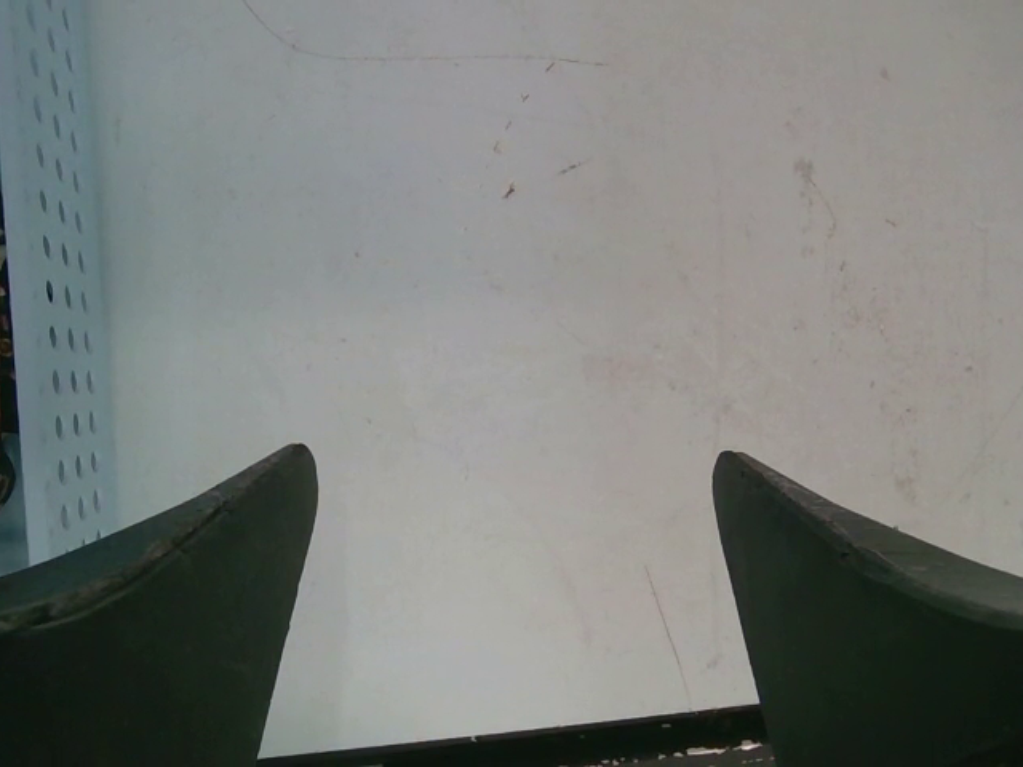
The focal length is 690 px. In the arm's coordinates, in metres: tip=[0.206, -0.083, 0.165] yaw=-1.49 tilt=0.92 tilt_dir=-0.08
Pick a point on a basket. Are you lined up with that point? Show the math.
Basket: at (55, 240)
Where the gripper would land if lowered vertically: (442, 431)
Offset right in the picture ≈ -0.135 m
Offset up in the picture ≈ 0.068 m
Picture right, in the arm's axes = (cos(yaw), sin(yaw)) = (cos(-1.49), sin(-1.49)) = (0.081, -0.997)
Picture up, in the arm's axes = (-sin(yaw), cos(yaw)) = (0.997, 0.081)
Move = offset right × picture right + offset up × picture up = -0.135 × (0.081, -0.997) + 0.068 × (0.997, 0.081) = (0.057, 0.140) m
Target = tip + move = (0.206, -0.083) + (0.057, 0.140) = (0.263, 0.057) m
Distance to move = √(0.057² + 0.140²) = 0.151 m
Lined up (within 0.02 m)? 0.151 ≥ 0.02, so no
